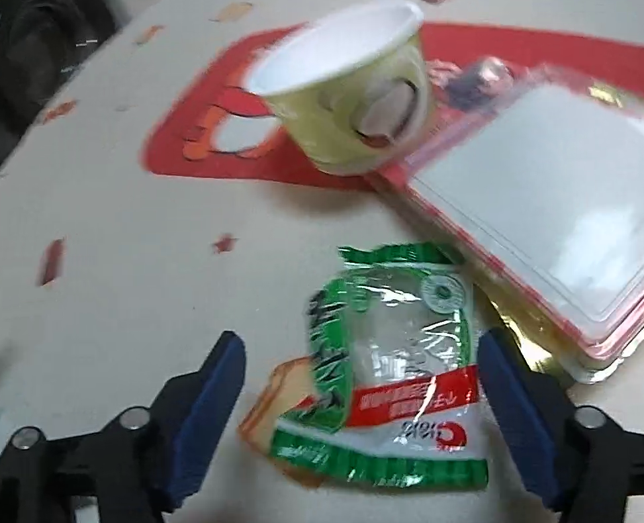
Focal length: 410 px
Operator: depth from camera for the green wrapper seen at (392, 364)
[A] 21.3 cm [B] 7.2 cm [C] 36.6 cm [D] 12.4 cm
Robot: D
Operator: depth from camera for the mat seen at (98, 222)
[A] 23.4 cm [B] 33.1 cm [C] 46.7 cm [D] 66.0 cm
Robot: A
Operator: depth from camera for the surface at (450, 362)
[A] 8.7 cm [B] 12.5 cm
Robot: B
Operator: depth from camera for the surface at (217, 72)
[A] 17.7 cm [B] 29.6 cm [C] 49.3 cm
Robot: B
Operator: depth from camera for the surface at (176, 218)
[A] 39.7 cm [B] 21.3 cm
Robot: B
